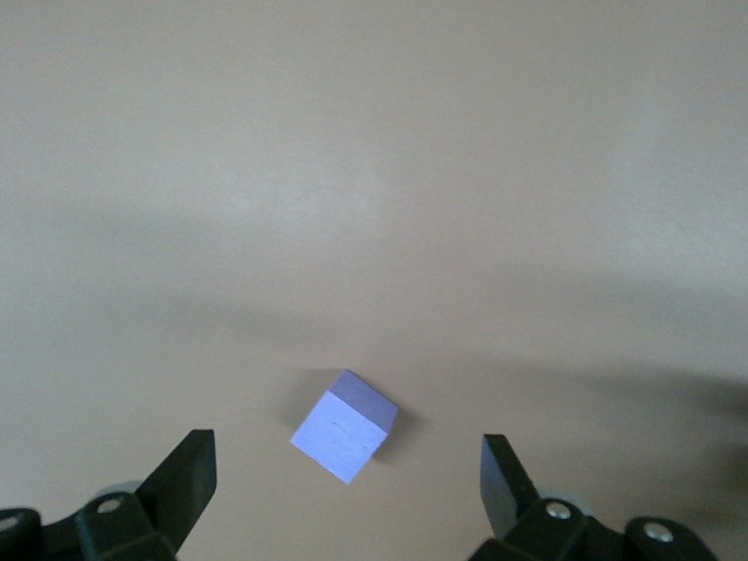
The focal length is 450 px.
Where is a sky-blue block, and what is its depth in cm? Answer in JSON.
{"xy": [352, 420], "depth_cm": 37.1}
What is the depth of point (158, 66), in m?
0.43
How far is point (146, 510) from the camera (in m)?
0.11
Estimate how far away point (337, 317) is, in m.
0.43
